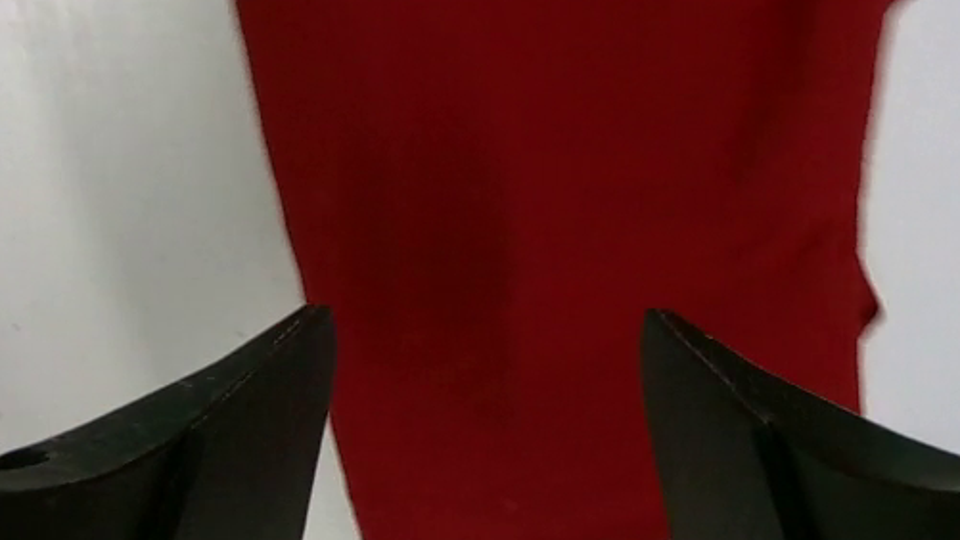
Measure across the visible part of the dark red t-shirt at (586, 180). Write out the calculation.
Actual size ≈ 20.2 cm
Endpoints: (291, 248), (869, 116)
Size in the image = √((869 - 291)² + (248 - 116)²) = 593 px
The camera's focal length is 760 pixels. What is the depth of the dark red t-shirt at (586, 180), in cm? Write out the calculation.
Distance from the camera = focal length × actual size / size in the image = 760 × 20.2 / 593 = 25.9 cm
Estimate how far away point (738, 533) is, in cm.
8.9
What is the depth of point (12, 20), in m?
0.22
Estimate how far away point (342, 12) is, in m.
0.22
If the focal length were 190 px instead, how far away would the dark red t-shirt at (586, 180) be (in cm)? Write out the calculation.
Distance from the camera = focal length × actual size / size in the image = 190 × 20.2 / 593 = 6.5 cm
